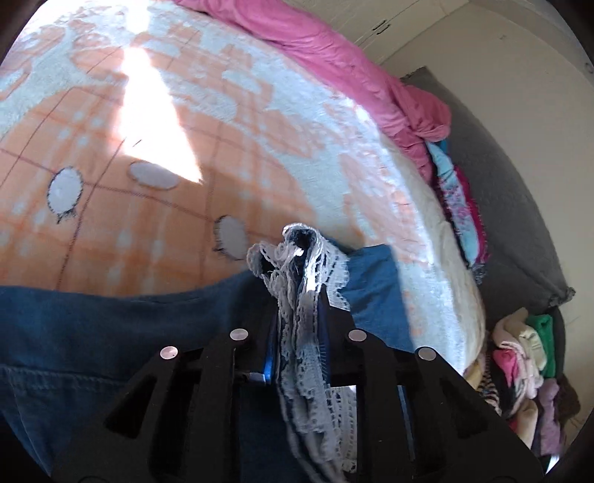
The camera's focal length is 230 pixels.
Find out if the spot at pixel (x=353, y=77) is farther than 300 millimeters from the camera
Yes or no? yes
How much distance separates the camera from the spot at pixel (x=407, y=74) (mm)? 1579 millimeters
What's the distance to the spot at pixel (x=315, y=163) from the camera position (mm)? 259 millimeters
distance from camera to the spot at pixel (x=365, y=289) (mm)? 168 millimeters
